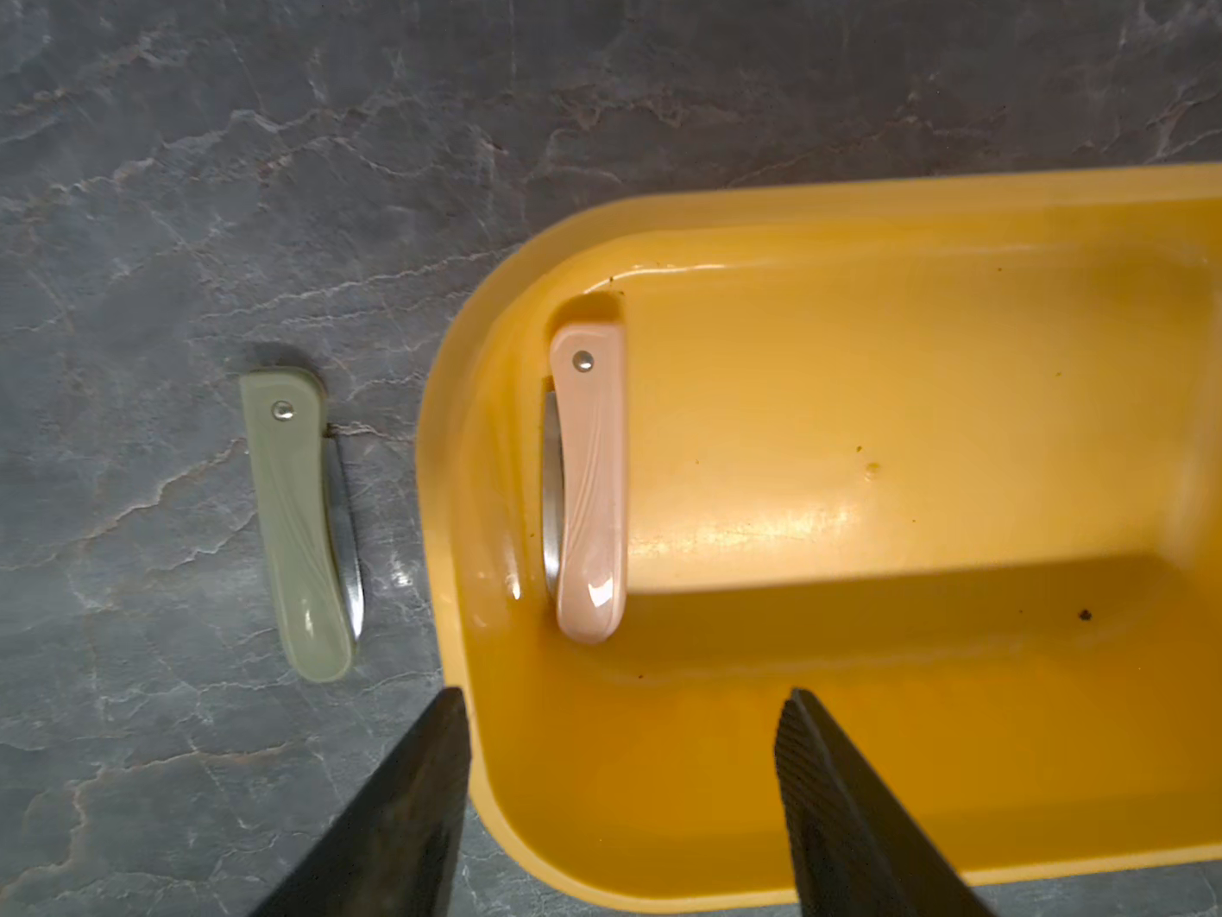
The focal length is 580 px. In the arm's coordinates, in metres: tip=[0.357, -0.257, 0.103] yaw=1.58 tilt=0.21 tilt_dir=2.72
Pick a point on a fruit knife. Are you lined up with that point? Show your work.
Fruit knife: at (588, 491)
Where the gripper would land: (588, 497)
Error right in the picture ~ 0.000 m
Error up in the picture ~ 0.002 m
Picture right, in the arm's axes = (cos(yaw), sin(yaw)) = (cos(1.58), sin(1.58)) = (-0.009, 1.000)
Picture up, in the arm's axes = (-sin(yaw), cos(yaw)) = (-1.000, -0.009)
Move = error right * picture right + error up * picture up = 0.000 * (-0.009, 1.000) + 0.002 * (-1.000, -0.009) = (-0.002, 0.000) m
Goal = tip + move = (0.357, -0.257) + (-0.002, 0.000) = (0.355, -0.257) m
Length of the move = sqrt((-0.002)**2 + 0.000**2) = 0.002 m
Lined up (within 0.02 m)? 0.002 < 0.02, so yes
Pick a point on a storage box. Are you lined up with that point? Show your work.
Storage box: at (670, 778)
Where the gripper would land: (588, 497)
Error right in the picture ~ 0.019 m
Error up in the picture ~ -0.063 m
Picture right, in the arm's axes = (cos(yaw), sin(yaw)) = (cos(1.58), sin(1.58)) = (-0.009, 1.000)
Picture up, in the arm's axes = (-sin(yaw), cos(yaw)) = (-1.000, -0.009)
Move = error right * picture right + error up * picture up = 0.019 * (-0.009, 1.000) + (-0.063) * (-1.000, -0.009) = (0.063, 0.020) m
Goal = tip + move = (0.357, -0.257) + (0.063, 0.020) = (0.420, -0.237) m
Length of the move = sqrt(0.063**2 + 0.020**2) = 0.066 m
Lined up (within 0.02 m)? 0.066 >= 0.02, so no
